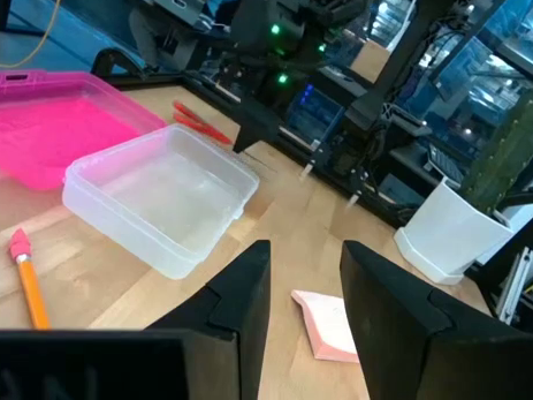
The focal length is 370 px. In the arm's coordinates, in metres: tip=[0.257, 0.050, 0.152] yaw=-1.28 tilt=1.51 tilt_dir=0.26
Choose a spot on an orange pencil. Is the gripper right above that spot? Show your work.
Orange pencil: pixel (18, 242)
Where the gripper would land: below the picture
Error right in the picture ≈ -0.123 m
Error up in the picture ≈ 0.136 m
Picture right, in the arm's axes = (cos(yaw), sin(yaw)) = (cos(-1.28), sin(-1.28)) = (0.287, -0.958)
Picture up, in the arm's axes = (-sin(yaw), cos(yaw)) = (0.958, 0.287)
Move = error right × picture right + error up × picture up = -0.123 × (0.287, -0.958) + 0.136 × (0.958, 0.287) = (0.095, 0.157) m
Target = tip + move = (0.257, 0.050) + (0.095, 0.157) = (0.352, 0.207) m
Length of the move = √(0.095² + 0.157²) = 0.184 m
Lined up (within 0.02 m)? 0.184 ≥ 0.02, so no
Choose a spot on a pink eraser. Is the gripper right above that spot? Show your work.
Pink eraser: pixel (322, 307)
Where the gripper would land: below the picture
Error right in the picture ≈ 0.138 m
Error up in the picture ≈ 0.209 m
Picture right, in the arm's axes = (cos(yaw), sin(yaw)) = (cos(-1.28), sin(-1.28)) = (0.287, -0.958)
Picture up, in the arm's axes = (-sin(yaw), cos(yaw)) = (0.958, 0.287)
Move = error right × picture right + error up × picture up = 0.138 × (0.287, -0.958) + 0.209 × (0.958, 0.287) = (0.240, -0.072) m
Target = tip + move = (0.257, 0.050) + (0.240, -0.072) = (0.497, -0.022) m
Length of the move = √(0.240² + (-0.072)²) = 0.251 m
Lined up (within 0.02 m)? 0.251 ≥ 0.02, so no
